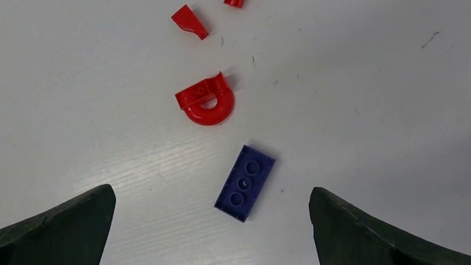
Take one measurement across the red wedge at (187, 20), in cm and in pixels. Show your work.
True size ≈ 3.6 cm
Edges: (177, 10), (204, 37)
Apparent size = √((204 − 177)² + (37 − 10)²) = 38 px
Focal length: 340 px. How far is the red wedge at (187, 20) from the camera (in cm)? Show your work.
Distance = focal length × true size / apparent size = 340 × 3.6 / 38 = 32.2 cm
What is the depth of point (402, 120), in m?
0.294
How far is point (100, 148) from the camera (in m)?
0.354
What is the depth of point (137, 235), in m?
0.344
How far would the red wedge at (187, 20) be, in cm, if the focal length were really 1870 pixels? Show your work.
Distance = focal length × true size / apparent size = 1870 × 3.6 / 38 = 177.2 cm
